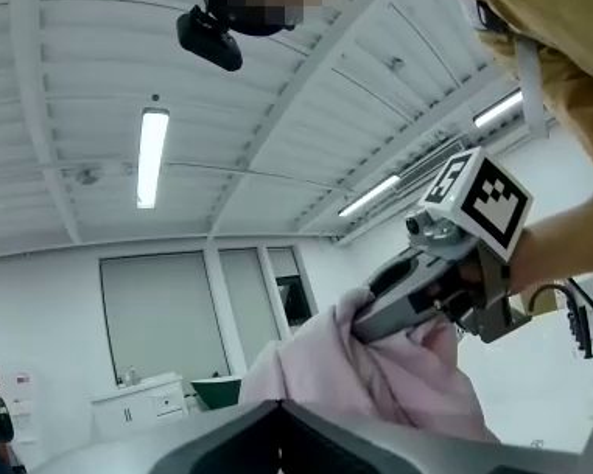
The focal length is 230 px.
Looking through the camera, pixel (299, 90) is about 1.8 m away.
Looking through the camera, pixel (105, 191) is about 2.1 m away.
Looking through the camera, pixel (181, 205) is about 2.9 m away.
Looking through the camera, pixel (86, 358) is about 1.9 m away.
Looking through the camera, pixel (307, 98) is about 2.1 m away.
